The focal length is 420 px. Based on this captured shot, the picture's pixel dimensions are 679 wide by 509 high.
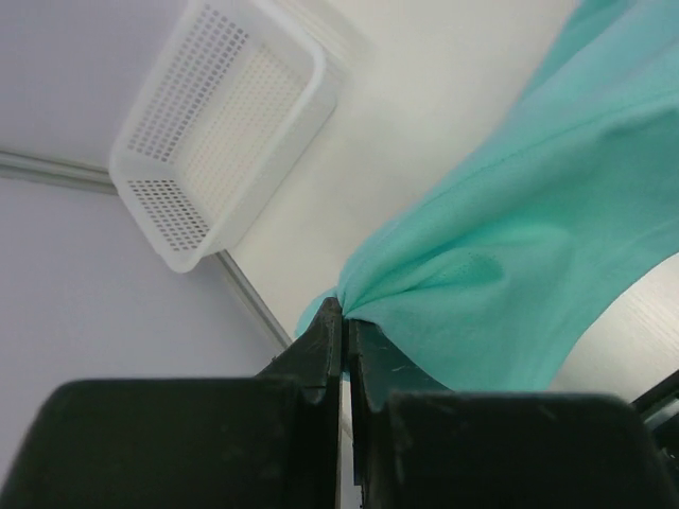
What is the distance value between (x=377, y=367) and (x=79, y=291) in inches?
20.50

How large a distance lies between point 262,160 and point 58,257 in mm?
283

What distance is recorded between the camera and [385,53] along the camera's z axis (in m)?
0.53

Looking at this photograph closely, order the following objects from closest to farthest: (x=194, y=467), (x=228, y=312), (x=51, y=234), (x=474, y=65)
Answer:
(x=194, y=467) < (x=474, y=65) < (x=51, y=234) < (x=228, y=312)

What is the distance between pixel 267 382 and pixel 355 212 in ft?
1.69

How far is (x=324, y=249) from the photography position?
0.57 metres

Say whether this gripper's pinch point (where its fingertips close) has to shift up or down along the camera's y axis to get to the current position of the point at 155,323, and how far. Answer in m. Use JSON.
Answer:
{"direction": "down", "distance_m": 0.069}

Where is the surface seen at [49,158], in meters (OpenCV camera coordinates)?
(-0.437, -0.143, 0.605)

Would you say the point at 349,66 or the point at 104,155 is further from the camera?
the point at 104,155

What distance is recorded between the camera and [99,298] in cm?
50.1

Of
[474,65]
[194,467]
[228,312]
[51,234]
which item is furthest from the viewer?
[228,312]

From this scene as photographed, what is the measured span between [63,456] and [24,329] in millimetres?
492

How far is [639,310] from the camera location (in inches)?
15.43

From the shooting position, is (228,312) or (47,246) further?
(228,312)

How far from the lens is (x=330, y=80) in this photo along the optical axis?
0.57 metres

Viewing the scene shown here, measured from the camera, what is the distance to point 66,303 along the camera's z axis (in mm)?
467

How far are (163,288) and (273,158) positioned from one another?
0.25 meters

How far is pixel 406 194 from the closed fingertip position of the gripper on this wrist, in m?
0.38

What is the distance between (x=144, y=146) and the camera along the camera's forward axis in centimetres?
65.9

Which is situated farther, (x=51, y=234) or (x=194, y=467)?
(x=51, y=234)

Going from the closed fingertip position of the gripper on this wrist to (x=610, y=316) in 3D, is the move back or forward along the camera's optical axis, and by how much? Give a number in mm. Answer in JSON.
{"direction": "forward", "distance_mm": 254}

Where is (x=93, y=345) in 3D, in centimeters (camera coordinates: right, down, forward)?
(-27.5, 9.9, 45.0)

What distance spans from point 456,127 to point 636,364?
1.007 feet

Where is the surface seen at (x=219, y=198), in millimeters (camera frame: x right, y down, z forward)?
(-201, -90, 662)

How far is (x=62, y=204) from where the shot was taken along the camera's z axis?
1.916 ft

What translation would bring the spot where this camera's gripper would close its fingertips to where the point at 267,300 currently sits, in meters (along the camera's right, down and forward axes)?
(-0.115, 0.048, 0.465)

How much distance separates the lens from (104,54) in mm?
555
